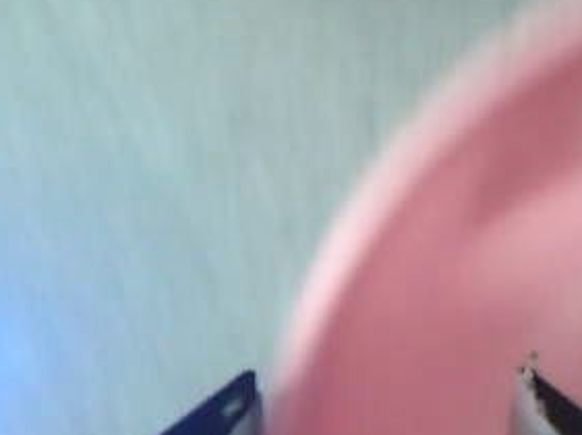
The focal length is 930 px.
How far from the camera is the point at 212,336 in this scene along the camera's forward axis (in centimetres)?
19.4

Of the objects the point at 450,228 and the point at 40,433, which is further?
the point at 40,433

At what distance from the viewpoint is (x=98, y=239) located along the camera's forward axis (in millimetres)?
197

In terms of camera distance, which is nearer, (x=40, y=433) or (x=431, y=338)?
(x=431, y=338)

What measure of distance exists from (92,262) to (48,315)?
0.014 metres

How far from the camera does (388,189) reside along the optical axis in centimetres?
18.4

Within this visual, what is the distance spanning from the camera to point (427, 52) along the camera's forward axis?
0.184m

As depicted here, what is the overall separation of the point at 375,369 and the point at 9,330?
77mm

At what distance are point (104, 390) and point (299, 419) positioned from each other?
1.71 inches

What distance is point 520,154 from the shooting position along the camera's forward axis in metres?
0.179

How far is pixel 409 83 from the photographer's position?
7.28 inches

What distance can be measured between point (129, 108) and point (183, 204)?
0.022 meters

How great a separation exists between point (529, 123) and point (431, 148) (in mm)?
20

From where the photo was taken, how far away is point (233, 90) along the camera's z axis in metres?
0.190

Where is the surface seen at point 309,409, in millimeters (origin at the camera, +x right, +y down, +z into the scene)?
(4, 37, 181)

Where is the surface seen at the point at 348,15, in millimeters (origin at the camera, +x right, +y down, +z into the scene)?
(12, -40, 186)

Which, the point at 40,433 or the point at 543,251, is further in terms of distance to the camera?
the point at 40,433

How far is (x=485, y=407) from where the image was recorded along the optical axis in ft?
0.578

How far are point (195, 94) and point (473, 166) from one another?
58 mm

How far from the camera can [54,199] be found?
0.198 meters

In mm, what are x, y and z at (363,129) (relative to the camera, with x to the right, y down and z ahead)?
(15, -18, 187)
